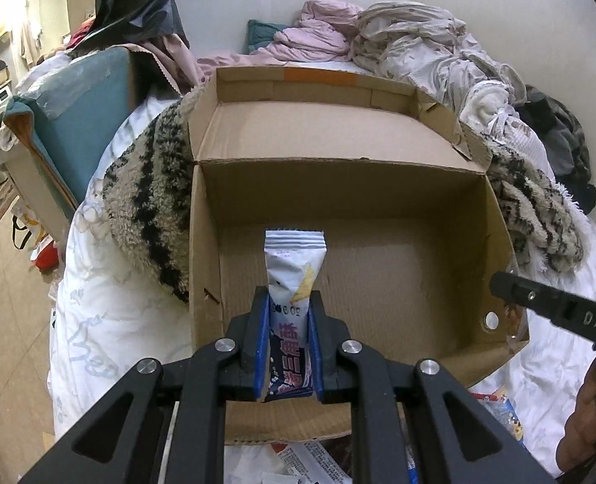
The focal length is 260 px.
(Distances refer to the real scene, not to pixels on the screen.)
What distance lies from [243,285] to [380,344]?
0.15 m

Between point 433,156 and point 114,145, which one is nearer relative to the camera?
point 433,156

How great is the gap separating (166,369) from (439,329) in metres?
0.27

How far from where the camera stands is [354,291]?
25.2 centimetres

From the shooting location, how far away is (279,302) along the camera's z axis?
108 millimetres

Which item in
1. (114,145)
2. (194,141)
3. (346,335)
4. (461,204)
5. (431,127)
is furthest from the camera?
(114,145)

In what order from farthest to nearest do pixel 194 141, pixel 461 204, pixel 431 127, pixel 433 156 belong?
pixel 431 127, pixel 461 204, pixel 433 156, pixel 194 141

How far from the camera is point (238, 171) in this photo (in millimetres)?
175

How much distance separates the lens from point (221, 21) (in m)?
0.96

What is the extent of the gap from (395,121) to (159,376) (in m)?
0.33

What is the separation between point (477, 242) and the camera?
0.768ft

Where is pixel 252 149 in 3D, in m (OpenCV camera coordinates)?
(-0.032, -0.067, 0.177)

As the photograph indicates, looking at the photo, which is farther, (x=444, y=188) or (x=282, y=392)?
(x=444, y=188)

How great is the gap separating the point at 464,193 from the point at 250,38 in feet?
4.56

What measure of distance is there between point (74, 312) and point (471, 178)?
469 mm

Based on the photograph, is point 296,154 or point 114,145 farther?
point 114,145

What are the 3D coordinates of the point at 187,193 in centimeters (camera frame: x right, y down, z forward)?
(-10.2, -4.4, 21.9)

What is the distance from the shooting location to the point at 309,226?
27.0 cm

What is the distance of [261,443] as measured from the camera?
0.359 feet

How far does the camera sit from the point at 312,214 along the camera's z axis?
255 mm

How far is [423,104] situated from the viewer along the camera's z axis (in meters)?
0.30

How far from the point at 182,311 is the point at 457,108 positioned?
0.73m

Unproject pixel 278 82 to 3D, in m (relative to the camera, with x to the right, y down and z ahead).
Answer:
(-0.022, -0.200, 0.279)
